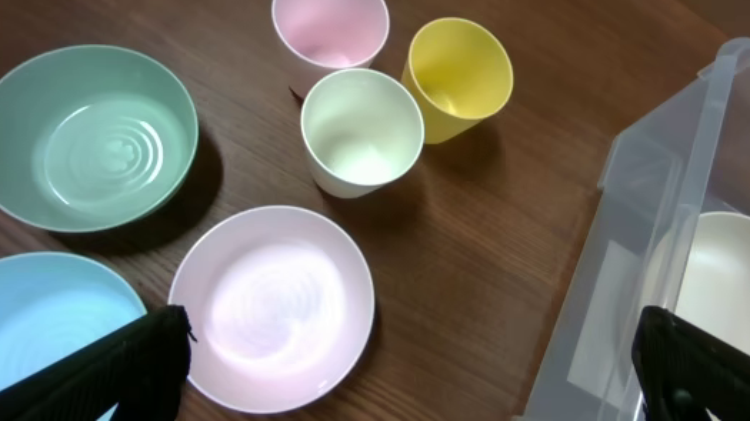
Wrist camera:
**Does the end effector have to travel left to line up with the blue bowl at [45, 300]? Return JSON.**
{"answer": true}

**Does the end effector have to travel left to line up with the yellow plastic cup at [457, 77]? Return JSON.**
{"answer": false}

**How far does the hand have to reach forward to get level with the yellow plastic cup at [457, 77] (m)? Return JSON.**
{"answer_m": 0.300}

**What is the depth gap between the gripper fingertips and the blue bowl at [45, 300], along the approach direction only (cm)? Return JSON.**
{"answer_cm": 14.3}

